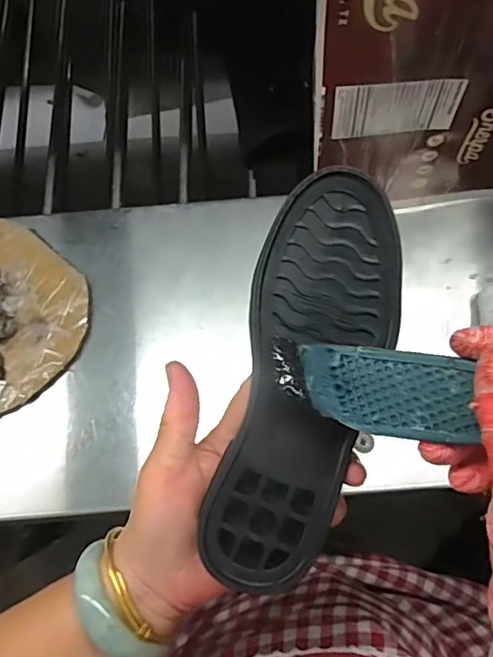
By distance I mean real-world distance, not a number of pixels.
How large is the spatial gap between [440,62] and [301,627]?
375 mm

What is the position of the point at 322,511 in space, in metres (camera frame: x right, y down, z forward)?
(0.037, 0.089, 0.271)

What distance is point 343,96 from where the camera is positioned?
33.1 cm

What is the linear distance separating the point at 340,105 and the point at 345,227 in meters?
0.106

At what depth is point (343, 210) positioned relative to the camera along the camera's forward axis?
277 mm

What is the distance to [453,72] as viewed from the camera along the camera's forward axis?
31.2cm

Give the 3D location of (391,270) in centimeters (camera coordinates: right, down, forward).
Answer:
(7.4, -3.0, 27.7)

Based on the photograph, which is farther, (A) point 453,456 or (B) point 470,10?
(B) point 470,10

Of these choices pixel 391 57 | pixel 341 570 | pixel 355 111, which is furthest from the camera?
pixel 341 570

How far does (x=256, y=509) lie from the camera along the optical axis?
27.0 cm

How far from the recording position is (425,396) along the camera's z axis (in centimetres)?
22.1

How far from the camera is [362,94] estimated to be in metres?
0.330

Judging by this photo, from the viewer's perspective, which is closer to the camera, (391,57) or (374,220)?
(374,220)

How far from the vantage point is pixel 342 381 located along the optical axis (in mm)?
245

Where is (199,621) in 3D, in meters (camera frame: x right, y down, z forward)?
(-0.035, 0.226, 0.437)

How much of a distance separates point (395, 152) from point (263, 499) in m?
0.256

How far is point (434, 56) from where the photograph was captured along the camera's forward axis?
30.3 cm

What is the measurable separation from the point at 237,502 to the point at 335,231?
143 millimetres

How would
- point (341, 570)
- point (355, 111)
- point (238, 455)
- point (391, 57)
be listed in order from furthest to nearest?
1. point (341, 570)
2. point (355, 111)
3. point (391, 57)
4. point (238, 455)

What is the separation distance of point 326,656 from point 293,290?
0.250 m

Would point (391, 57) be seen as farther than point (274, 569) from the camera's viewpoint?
Yes

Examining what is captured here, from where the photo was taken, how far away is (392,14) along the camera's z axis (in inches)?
11.00

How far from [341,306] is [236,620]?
0.863ft
